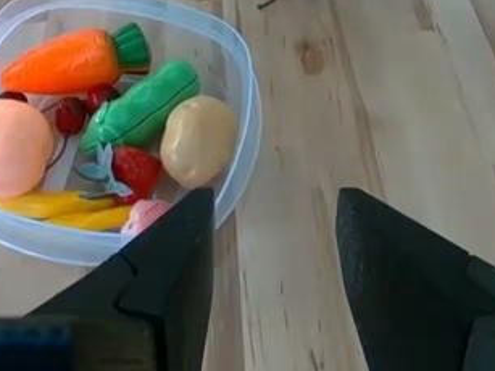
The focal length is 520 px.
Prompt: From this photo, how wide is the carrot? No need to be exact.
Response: 4 centimeters

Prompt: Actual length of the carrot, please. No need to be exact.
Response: 9 centimeters

